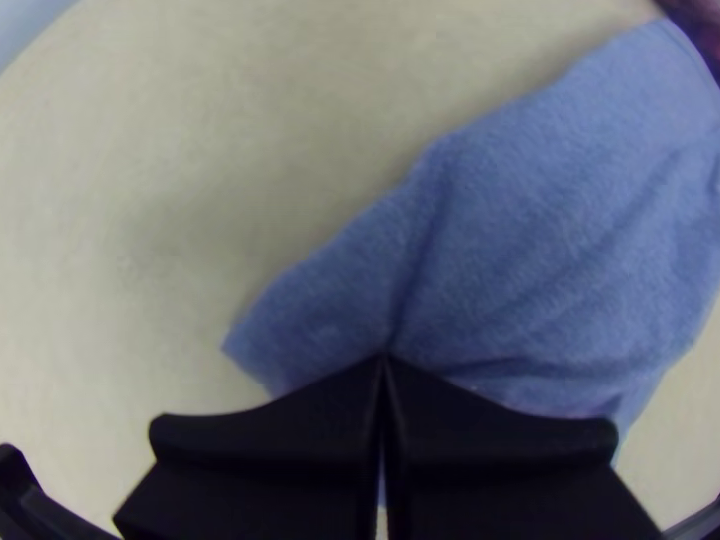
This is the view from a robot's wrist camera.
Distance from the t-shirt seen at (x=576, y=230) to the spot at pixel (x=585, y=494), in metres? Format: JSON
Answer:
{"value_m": 0.091}
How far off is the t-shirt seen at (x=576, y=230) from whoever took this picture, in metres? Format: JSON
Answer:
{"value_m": 0.098}
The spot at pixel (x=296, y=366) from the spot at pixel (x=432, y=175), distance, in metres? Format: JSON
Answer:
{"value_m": 0.069}
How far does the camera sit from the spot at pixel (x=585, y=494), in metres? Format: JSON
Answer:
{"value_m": 0.031}
